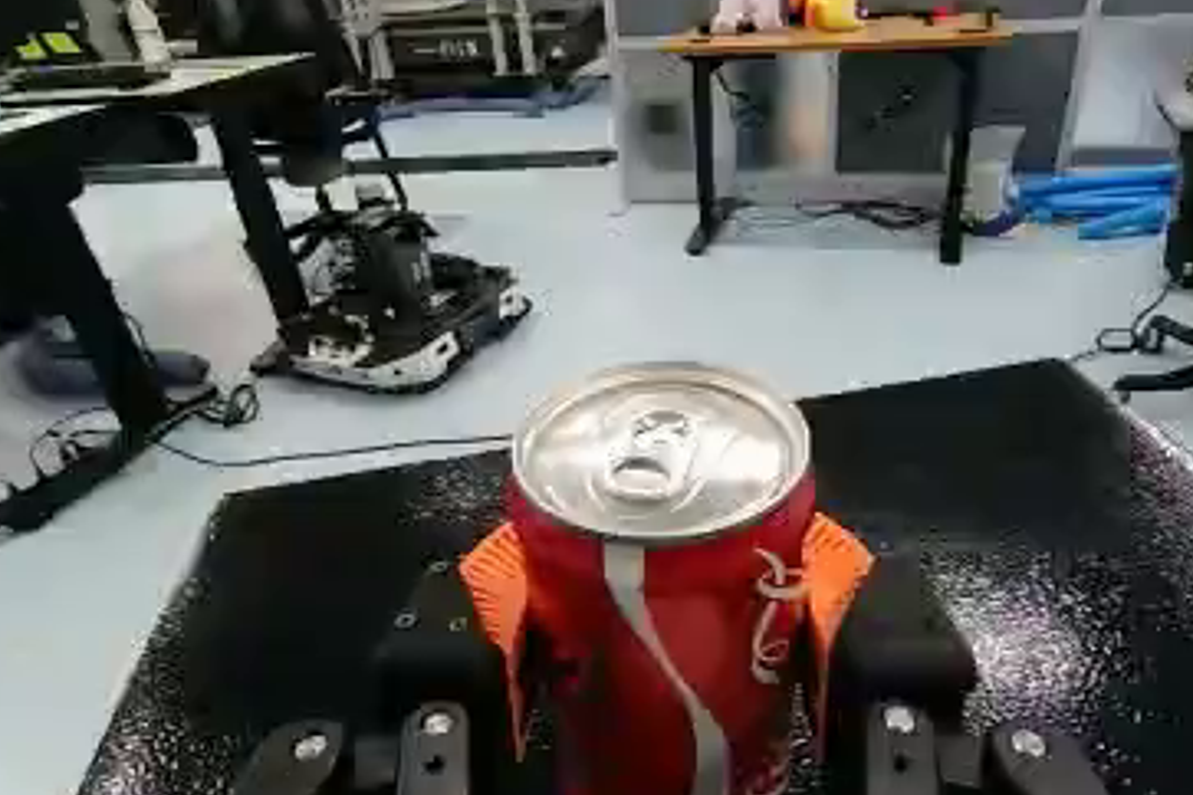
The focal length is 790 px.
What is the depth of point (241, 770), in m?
0.26
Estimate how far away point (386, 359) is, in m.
2.04
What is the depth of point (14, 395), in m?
2.28
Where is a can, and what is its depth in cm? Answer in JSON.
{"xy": [665, 481], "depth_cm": 14.5}
